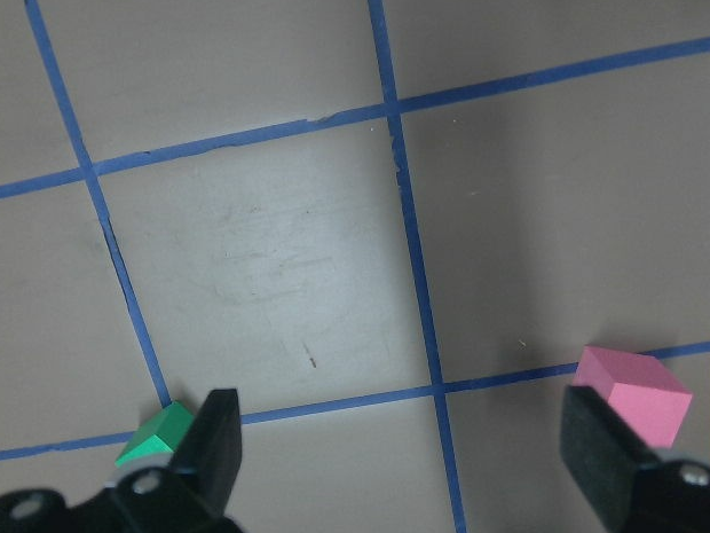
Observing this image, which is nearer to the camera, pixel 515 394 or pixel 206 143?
pixel 206 143

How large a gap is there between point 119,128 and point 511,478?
1.452 ft

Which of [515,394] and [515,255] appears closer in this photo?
[515,255]

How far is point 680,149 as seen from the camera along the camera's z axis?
1.284 ft

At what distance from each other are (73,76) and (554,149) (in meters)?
0.36

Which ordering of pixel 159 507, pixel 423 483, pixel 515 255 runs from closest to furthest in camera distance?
pixel 159 507, pixel 515 255, pixel 423 483

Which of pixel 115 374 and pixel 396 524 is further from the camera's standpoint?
pixel 396 524

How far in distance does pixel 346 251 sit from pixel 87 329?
23.1 cm

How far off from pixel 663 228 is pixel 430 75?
21.6 centimetres

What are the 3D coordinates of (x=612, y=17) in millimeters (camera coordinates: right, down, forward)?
(178, -172, 367)

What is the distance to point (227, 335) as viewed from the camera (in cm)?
45.3

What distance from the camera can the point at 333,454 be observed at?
48.5cm

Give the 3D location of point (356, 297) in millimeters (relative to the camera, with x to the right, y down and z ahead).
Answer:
(1, 25, 437)

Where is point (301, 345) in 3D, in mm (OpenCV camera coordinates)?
(-45, 67, 453)

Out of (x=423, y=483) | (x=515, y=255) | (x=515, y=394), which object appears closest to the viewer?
(x=515, y=255)

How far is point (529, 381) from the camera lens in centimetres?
45.4

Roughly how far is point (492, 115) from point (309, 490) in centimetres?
36.5

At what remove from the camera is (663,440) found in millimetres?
397

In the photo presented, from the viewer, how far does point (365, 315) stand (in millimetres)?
442

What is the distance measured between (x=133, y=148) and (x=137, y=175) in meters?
0.02

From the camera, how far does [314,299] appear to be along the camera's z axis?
17.31 inches

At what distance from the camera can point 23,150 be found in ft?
1.35

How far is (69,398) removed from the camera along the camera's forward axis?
0.48 meters
